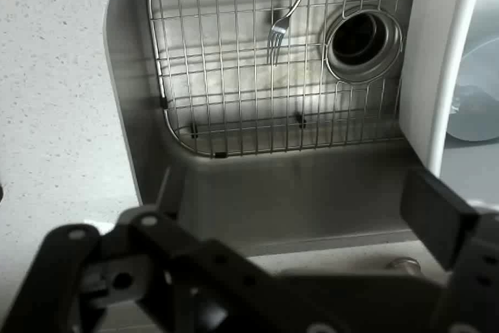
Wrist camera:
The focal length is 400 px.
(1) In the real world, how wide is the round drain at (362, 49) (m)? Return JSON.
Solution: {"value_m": 0.121}
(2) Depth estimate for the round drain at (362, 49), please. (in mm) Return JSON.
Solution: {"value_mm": 646}
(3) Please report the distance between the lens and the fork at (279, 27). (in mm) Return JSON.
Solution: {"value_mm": 607}
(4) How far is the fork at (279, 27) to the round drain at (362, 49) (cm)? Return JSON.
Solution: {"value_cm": 14.6}
